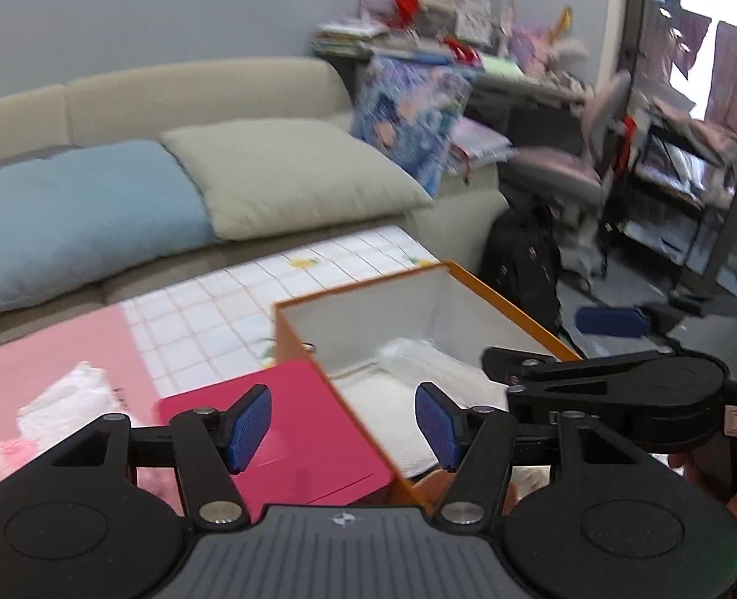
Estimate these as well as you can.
please estimate depth for the red lid at column 309, row 434
Options: 10.5 centimetres | 24.0 centimetres | 15.9 centimetres

24.0 centimetres

For this image, determine the depth of the spot at column 311, row 126.
Options: 89.4 centimetres | 48.2 centimetres

89.4 centimetres

How far is the spot at column 214, row 170 beyond the spot at column 278, row 580 as seen from the camera?
Options: 59.3 centimetres | 136.9 centimetres | 90.1 centimetres

59.3 centimetres

What is the distance between the camera and the spot at column 415, row 552?
Options: 5.2 centimetres | 2.9 centimetres

5.2 centimetres

Need depth of the spot at column 133, row 98 from the camera.
Options: 94.7 centimetres | 55.5 centimetres

94.7 centimetres

